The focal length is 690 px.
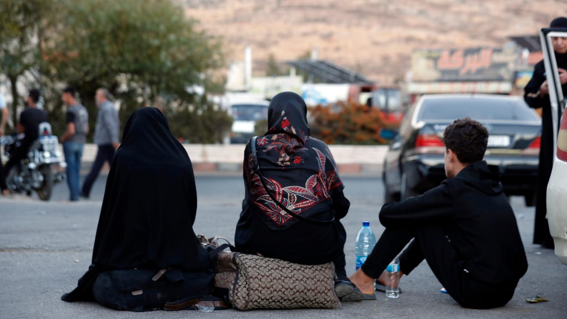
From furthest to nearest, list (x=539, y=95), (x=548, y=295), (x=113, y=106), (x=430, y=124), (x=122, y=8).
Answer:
1. (x=122, y=8)
2. (x=113, y=106)
3. (x=430, y=124)
4. (x=539, y=95)
5. (x=548, y=295)

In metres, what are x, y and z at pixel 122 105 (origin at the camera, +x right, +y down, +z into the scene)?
(-4.45, -1.50, 18.98)

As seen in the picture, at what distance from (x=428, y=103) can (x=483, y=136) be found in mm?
5020

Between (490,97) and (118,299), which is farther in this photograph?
(490,97)

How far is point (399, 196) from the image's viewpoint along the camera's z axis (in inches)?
430

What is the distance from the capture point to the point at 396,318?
3.99m

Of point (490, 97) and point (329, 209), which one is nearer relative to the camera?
point (329, 209)

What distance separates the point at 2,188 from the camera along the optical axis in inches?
413

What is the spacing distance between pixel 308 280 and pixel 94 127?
15826mm

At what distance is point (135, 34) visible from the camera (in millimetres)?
18094

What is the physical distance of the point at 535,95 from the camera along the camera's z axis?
19.9 ft

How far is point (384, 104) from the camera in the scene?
118ft

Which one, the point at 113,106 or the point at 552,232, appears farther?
the point at 113,106

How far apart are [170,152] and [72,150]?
689cm

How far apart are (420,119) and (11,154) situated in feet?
21.0

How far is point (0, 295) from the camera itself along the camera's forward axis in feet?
14.2

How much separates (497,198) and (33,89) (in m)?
8.59

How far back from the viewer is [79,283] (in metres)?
4.10

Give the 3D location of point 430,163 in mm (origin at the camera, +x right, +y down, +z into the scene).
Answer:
(1736, 51, 8125)

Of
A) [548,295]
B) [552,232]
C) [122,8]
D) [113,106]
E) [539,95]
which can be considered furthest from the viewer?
[122,8]

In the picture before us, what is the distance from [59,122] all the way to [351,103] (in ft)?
26.6

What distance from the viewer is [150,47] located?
18.3 metres

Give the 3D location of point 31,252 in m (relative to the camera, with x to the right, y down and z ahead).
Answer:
(-2.13, 0.79, 5.81)
